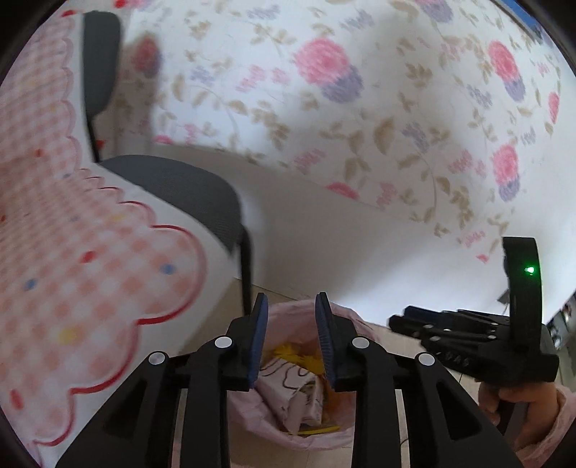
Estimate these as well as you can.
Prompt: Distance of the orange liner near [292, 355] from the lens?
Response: 0.44m.

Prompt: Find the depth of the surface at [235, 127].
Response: 0.45m.

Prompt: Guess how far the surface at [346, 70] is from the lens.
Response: 0.33m.

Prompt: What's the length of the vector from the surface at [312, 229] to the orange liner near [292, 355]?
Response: 0.31m.

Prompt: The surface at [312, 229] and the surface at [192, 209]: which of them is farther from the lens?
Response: The surface at [312, 229].

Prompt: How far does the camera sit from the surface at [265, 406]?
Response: 0.31m.

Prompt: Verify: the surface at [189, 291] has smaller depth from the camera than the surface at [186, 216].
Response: Yes.

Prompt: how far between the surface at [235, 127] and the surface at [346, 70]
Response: 0.27m.

